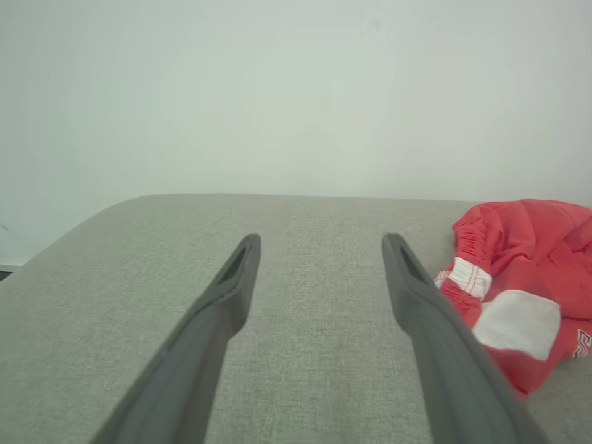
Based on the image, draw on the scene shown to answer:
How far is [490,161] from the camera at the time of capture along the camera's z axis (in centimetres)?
55.8

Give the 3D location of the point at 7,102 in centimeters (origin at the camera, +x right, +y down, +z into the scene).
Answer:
(-55.9, -23.2, 59.5)

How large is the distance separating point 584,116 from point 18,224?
4.003 feet

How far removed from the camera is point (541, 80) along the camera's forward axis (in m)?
0.490

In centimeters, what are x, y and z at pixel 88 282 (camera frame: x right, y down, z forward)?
(-19.9, 5.8, 29.2)

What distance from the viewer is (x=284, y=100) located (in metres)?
0.548

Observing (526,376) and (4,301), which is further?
(4,301)

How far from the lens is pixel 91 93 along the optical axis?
57.4 centimetres

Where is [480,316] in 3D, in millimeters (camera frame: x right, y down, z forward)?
(114, 58, 173)

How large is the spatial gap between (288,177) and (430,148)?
28.0 centimetres

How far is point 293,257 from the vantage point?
303 mm

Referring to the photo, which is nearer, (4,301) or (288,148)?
(4,301)

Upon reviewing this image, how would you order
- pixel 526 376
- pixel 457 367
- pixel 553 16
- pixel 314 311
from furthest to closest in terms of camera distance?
pixel 553 16 > pixel 314 311 > pixel 526 376 > pixel 457 367

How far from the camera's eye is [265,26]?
0.504 meters

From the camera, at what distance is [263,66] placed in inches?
20.80

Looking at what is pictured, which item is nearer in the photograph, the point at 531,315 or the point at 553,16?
the point at 531,315

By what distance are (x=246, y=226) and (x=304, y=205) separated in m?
0.092

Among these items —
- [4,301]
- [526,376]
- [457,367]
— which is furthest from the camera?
[4,301]

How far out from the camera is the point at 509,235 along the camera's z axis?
0.230 m

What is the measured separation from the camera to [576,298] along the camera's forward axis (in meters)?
0.196

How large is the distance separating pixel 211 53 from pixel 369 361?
0.544m

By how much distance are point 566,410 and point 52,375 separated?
0.342 m

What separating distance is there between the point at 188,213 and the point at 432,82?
459mm
